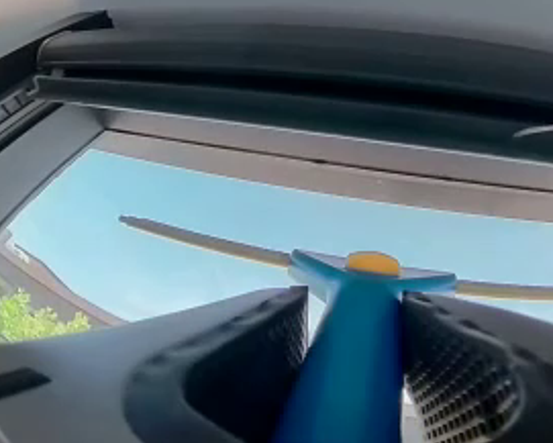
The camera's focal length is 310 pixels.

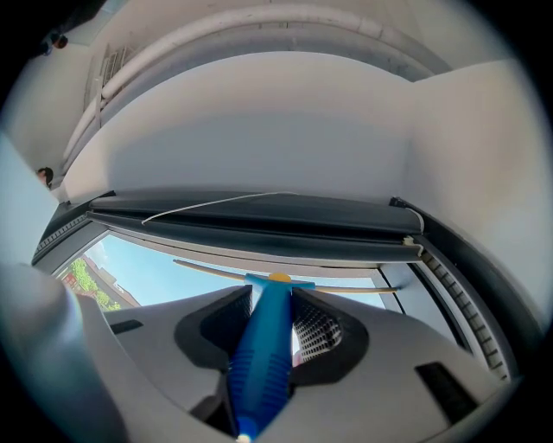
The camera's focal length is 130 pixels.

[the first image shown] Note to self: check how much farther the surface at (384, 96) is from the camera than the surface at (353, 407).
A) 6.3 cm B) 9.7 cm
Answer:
A
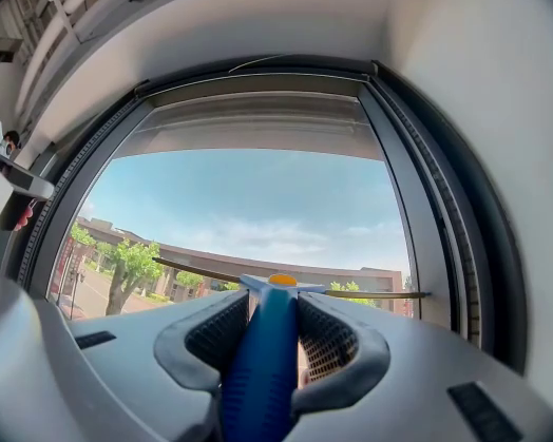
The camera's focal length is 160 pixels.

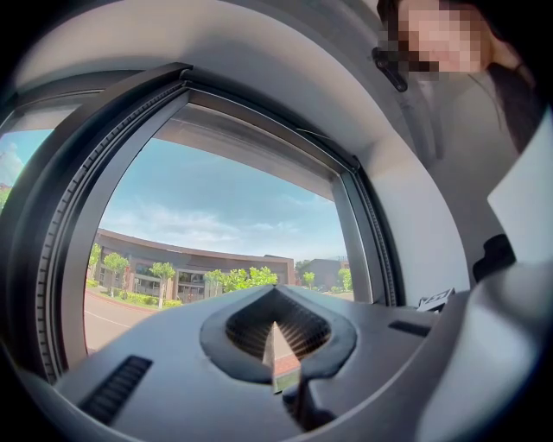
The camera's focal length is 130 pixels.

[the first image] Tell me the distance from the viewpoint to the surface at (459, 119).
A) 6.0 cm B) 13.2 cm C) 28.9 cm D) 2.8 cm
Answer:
B
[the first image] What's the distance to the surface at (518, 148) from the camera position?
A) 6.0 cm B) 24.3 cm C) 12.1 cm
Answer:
C
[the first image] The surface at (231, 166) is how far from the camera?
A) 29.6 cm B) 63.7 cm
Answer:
A
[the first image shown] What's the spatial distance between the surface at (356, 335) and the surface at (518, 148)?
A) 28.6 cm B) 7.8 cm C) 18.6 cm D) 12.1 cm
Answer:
D
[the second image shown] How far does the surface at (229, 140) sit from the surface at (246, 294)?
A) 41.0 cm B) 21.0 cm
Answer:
B
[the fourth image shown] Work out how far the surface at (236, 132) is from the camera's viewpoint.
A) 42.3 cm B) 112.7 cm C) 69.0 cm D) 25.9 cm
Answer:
A
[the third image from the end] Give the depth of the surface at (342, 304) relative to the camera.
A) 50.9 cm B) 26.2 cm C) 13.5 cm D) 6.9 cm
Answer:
D
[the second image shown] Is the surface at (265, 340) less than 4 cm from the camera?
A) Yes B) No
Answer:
B
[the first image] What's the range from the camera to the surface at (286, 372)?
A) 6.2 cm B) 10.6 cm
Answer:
B
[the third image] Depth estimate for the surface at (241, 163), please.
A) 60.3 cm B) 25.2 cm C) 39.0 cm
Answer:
C
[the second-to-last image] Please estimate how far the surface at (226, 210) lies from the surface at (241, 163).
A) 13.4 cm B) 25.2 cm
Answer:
A
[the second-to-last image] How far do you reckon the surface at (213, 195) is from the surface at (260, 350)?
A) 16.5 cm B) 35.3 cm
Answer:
B
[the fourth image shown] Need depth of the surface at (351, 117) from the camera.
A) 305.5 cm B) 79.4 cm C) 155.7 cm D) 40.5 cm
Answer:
D
